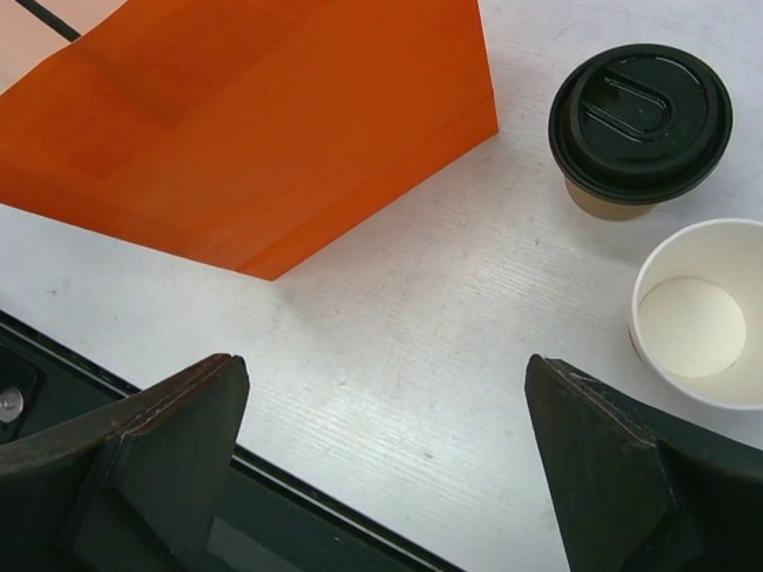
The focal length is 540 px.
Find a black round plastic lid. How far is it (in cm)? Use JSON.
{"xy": [641, 116], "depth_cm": 27.2}
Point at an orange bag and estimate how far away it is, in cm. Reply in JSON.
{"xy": [274, 88], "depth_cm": 22.5}
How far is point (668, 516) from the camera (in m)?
0.075
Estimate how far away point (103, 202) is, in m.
0.229
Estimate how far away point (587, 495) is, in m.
0.105
